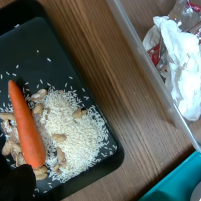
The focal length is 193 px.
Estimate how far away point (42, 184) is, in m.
0.308
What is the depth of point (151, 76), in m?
0.271
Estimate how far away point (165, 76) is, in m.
0.278
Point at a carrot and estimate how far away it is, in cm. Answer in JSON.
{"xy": [25, 128], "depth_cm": 27.9}
